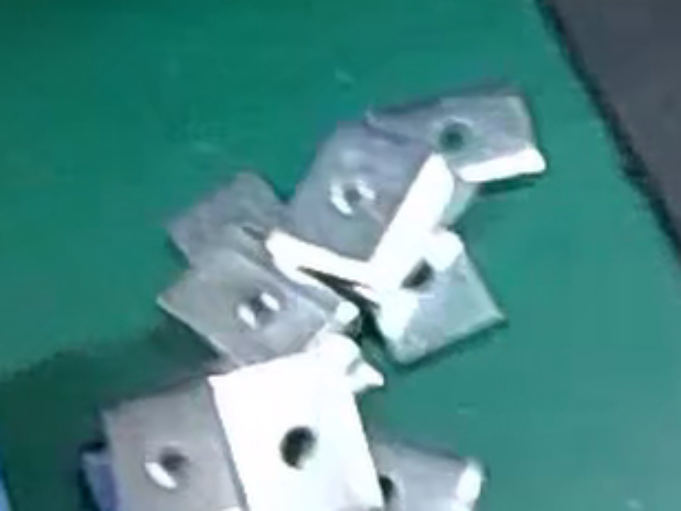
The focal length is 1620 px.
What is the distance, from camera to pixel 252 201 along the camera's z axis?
0.285 metres

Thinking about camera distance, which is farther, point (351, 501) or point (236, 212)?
point (236, 212)

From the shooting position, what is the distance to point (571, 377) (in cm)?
27.0

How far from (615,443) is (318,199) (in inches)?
2.53

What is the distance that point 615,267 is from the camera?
0.912 ft

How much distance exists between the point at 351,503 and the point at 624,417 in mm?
49

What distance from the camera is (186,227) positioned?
28.6cm

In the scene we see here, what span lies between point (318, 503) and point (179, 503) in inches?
0.86

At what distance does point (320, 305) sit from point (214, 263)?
0.020 m

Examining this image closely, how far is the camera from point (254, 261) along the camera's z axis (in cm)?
27.7

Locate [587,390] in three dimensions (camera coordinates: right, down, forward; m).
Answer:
(0.041, 0.023, 0.270)

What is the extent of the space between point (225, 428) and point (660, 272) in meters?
0.079

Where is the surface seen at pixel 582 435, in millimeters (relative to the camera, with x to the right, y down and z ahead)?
(40, 30, 267)

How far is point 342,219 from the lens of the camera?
0.271m

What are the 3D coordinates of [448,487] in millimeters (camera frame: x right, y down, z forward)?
(17, 37, 258)

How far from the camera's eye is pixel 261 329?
271 millimetres

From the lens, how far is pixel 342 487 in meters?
0.255

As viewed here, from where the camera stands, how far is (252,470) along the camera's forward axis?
0.845 ft
